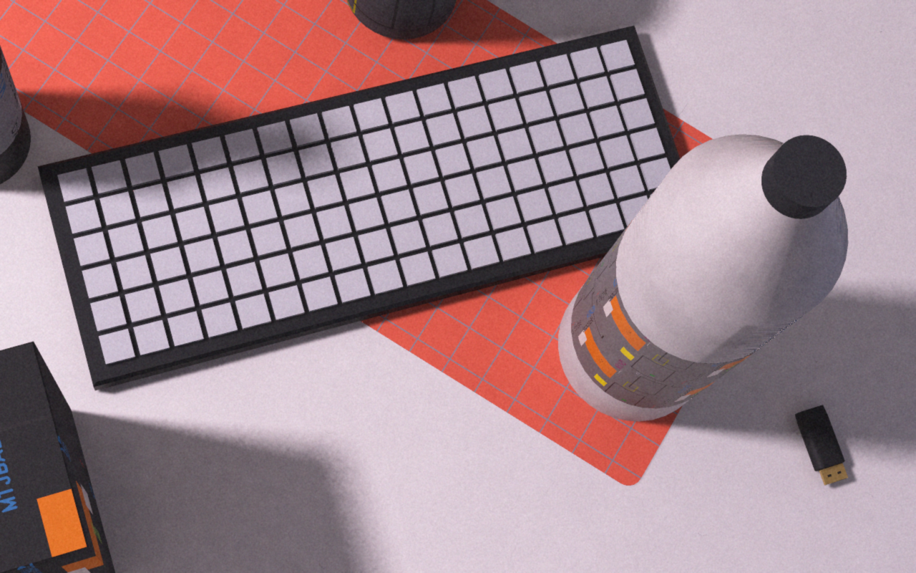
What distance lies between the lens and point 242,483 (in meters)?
0.904

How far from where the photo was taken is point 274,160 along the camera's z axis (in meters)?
0.935

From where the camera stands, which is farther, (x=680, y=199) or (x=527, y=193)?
(x=527, y=193)

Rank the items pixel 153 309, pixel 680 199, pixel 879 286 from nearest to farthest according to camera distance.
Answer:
pixel 680 199 → pixel 153 309 → pixel 879 286

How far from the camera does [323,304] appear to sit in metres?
0.917

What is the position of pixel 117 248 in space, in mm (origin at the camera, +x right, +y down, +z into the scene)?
(-187, -21, 911)

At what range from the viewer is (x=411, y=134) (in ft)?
3.114

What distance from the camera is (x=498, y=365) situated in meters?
0.938

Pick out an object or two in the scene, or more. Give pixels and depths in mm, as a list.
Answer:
- bottle (707, 273): 704 mm
- plug (821, 444): 939 mm

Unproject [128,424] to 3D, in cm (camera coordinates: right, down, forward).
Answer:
(-18.0, 7.5, 90.4)

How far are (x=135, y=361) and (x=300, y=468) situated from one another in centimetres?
10.7

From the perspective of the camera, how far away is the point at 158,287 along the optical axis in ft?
2.989

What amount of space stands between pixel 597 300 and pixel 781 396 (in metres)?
0.173

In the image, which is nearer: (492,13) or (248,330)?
(248,330)

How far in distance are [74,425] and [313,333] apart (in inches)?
5.51

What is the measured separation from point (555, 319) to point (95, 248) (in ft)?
0.858

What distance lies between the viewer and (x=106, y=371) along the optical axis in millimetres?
896

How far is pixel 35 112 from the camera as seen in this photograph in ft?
3.093
